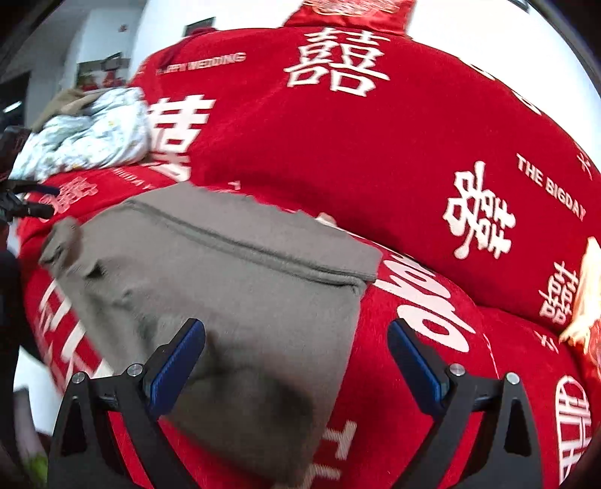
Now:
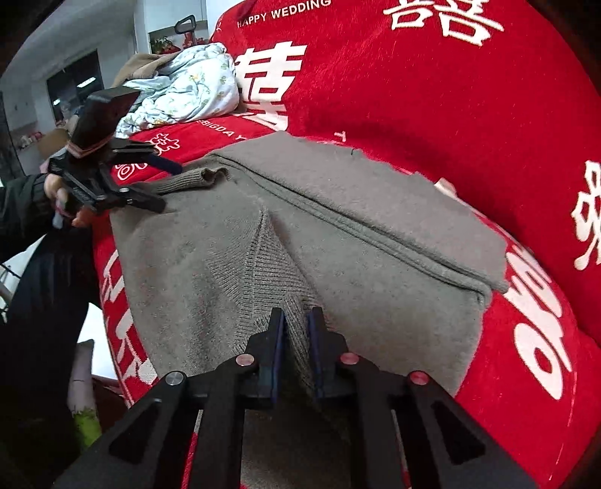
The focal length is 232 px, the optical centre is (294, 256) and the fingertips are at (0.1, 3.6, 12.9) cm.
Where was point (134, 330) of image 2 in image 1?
[84, 344]
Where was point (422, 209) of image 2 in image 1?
[303, 236]
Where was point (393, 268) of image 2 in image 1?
[281, 279]
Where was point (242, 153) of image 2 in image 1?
[155, 202]
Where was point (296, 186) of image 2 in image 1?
[200, 226]
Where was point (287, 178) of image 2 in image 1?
[192, 221]
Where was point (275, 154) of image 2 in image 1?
[180, 202]
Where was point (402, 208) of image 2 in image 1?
[287, 236]
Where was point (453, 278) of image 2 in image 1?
[328, 278]
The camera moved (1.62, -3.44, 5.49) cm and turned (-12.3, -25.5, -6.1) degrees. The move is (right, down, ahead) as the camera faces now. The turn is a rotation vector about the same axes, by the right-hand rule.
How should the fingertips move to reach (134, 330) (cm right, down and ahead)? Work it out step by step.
Same point in image 1: (84, 344)
Lens distortion: too large to triangulate
Depth ≈ 15.8 cm
Right of the camera ≈ -13.9 cm
Down from the camera ≈ 6.3 cm
Offset = (right, down, depth) - fingertips = (-13.9, 6.3, 15.8) - (0.1, 3.6, 12.9) = (-14.0, 2.7, 2.9) cm
Would the fingertips close on that exact spot? no
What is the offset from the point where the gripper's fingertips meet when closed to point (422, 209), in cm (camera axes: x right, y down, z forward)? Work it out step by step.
Same point in image 1: (303, 236)
Lens distortion: too large to triangulate
Depth ≈ 22.6 cm
Right of the camera ≈ 14.1 cm
Down from the camera ≈ -5.2 cm
Offset = (right, down, depth) - fingertips = (14.1, -5.2, 22.6) - (0.1, 3.6, 12.9) = (14.0, -8.8, 9.7) cm
Would the fingertips close on that exact spot? no
